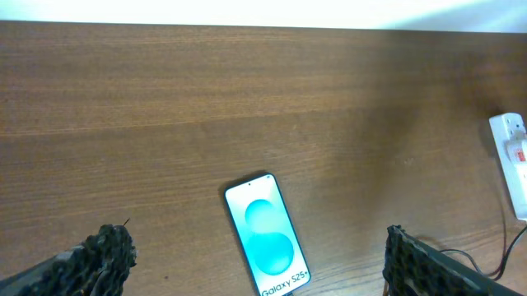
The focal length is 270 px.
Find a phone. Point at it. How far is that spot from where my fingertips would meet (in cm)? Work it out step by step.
Where the fingertips would meet: at (261, 242), depth ≈ 9.5 cm
Phone: at (275, 258), depth ≈ 35.4 cm
Ahead = object depth − fingertip depth = 35.4 − 9.5 = 25.9 cm
Right of the fingertips ≈ 1.6 cm
Down from the fingertips ≈ 11.3 cm
Total distance = √(ahead² + right² + down²) = √(25.9² + 1.6² + 11.3²) = 28.3 cm
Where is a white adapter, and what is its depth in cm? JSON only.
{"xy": [507, 127], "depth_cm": 51.6}
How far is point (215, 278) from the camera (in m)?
0.338
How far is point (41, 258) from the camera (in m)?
0.291
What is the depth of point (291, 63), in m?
0.430
